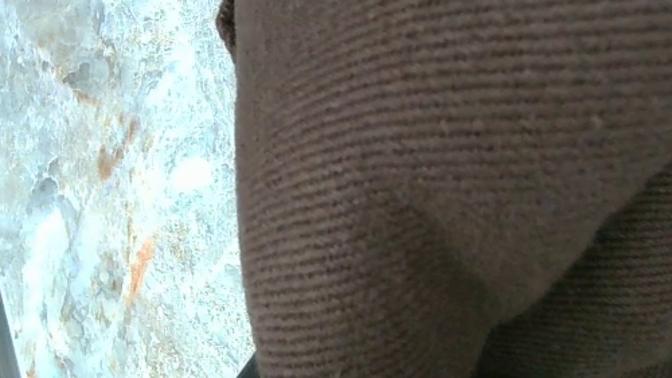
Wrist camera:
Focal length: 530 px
Horizontal and vertical move so the jaws point at the ribbed brown fabric located at (500, 43)? Reply in plain English. Answer: 15 mm to the right and 60 mm up in the gripper's frame.
Camera distance of the ribbed brown fabric located at (500, 43)? Tell me briefly. Answer: Looks like 56 mm.
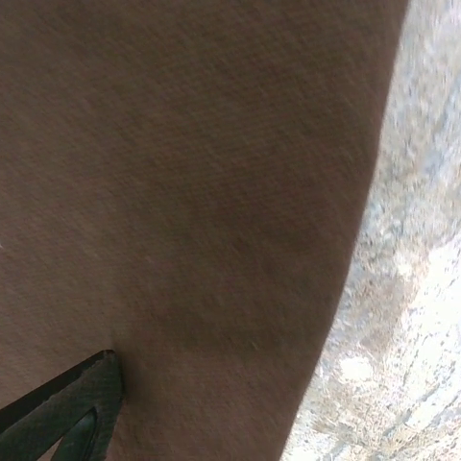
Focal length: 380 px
Horizontal and vertical move so the jaws point at the ribbed brown fabric located at (176, 151)? Reply in plain English. Answer: 30 mm to the left and 49 mm up in the gripper's frame.
Camera distance of the ribbed brown fabric located at (176, 151)? Tell me briefly. Answer: Looks like 98 mm.
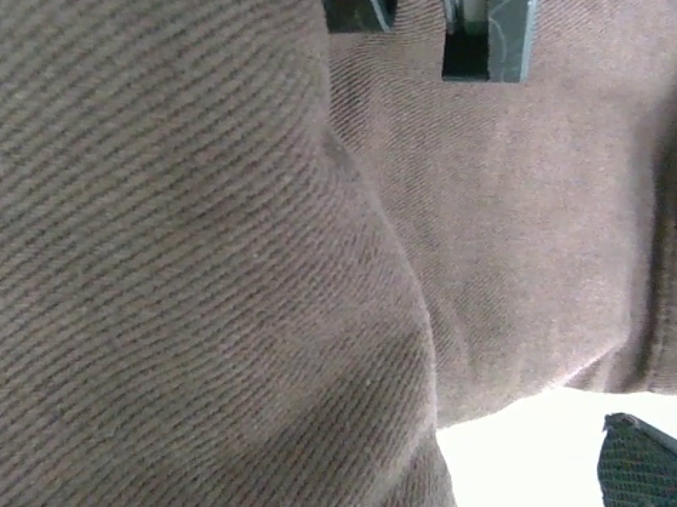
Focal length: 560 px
Horizontal and vertical move so the jaws point at the ribbed brown fabric located at (199, 252)? Reply in plain English. Answer: 17 mm to the left and 41 mm up in the gripper's frame.
Camera distance of the ribbed brown fabric located at (199, 252)? Tell me briefly. Answer: Looks like 69 mm.
